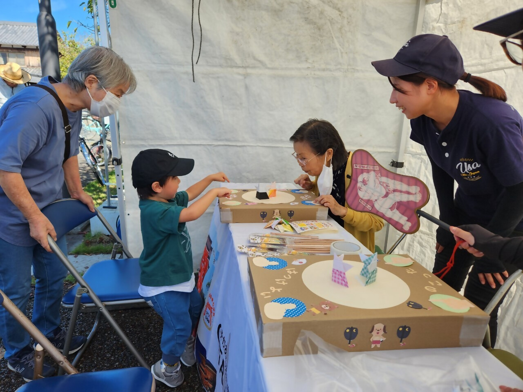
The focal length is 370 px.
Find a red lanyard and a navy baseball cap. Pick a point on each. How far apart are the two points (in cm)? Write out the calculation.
Red lanyard: at (450, 261), depth ≈ 102.8 cm
Navy baseball cap: at (425, 59), depth ≈ 102.6 cm
Difference across the image ≈ 56.5 cm
Depth difference = 102.8 − 102.6 = 0.2 cm
Total distance = √(difference across the image² + depth difference²) = √(56.5² + 0.2²) = 56.5 cm
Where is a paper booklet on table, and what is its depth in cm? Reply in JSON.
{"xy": [313, 227], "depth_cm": 130.6}
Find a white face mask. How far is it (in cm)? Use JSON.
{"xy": [325, 179], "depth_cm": 147.0}
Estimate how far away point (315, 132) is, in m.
1.571
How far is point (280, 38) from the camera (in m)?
2.054
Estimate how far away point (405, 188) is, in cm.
114.6
